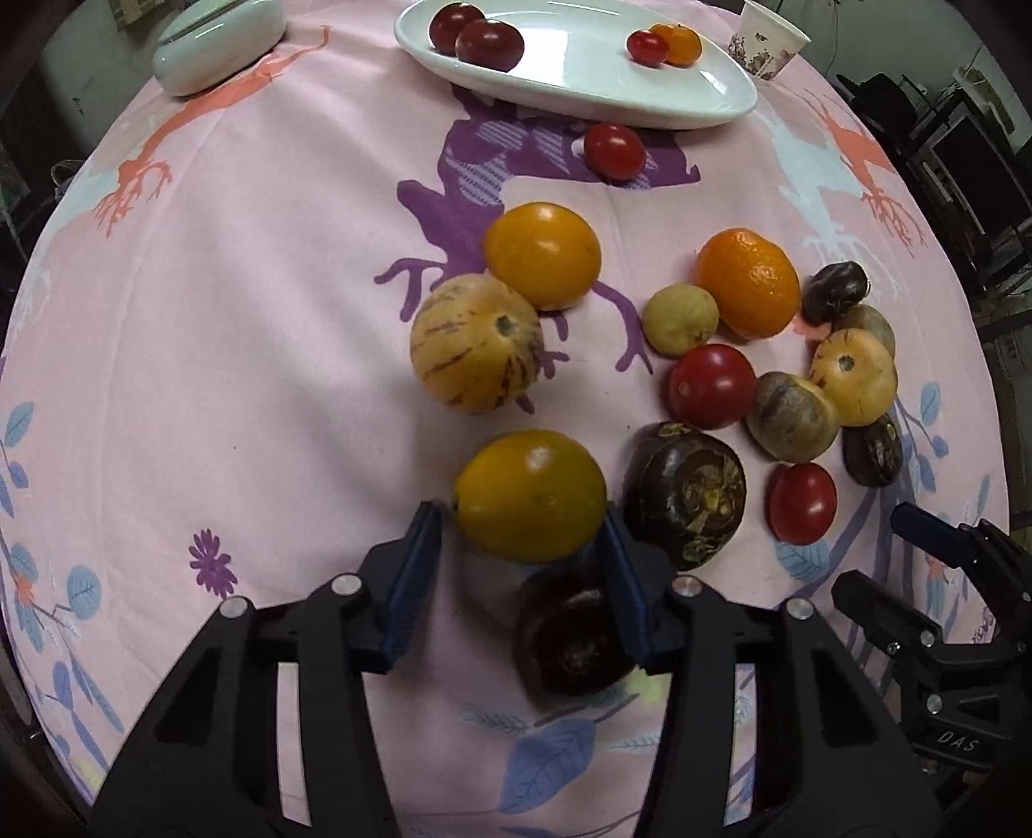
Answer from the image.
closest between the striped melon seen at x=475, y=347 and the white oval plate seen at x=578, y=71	the striped melon
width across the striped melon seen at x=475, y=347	3.9 cm
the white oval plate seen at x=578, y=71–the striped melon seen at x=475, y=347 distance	22.9 cm
